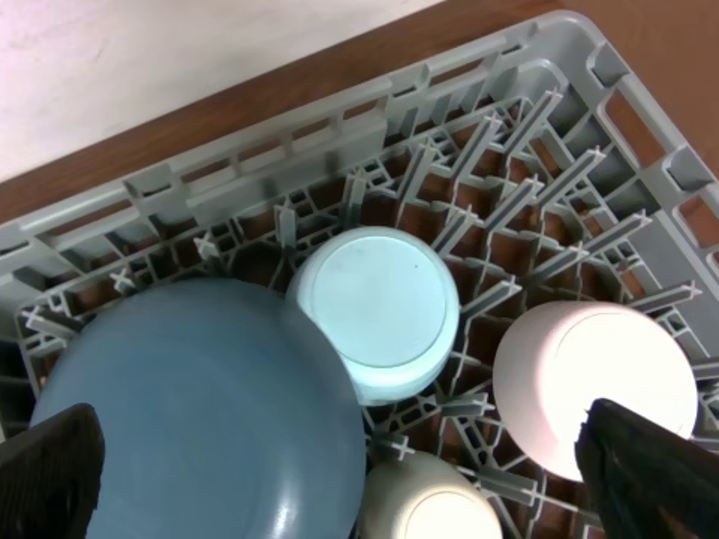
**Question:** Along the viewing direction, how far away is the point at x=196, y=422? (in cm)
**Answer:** 23.3 centimeters

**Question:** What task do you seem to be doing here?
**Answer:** Loading or unloading a dish rack

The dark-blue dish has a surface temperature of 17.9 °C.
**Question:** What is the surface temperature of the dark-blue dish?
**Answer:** 17.9 °C

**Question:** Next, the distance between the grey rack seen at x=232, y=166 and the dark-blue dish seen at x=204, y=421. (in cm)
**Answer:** 17.6 centimeters

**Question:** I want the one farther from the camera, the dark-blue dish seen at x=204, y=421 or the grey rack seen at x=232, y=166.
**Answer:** the grey rack

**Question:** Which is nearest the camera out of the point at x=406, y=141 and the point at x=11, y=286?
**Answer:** the point at x=11, y=286

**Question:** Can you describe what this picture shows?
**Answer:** A grey plastic dish rack on a brown surface holds a large dark-blue upturned dish and smaller light-blue, pale pink and greyish upturned cups or bowls, with black gripper fingers at the lower edges.

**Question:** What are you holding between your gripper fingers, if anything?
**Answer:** Nothing clearly gripped; the right finger overlaps the pale pink item.

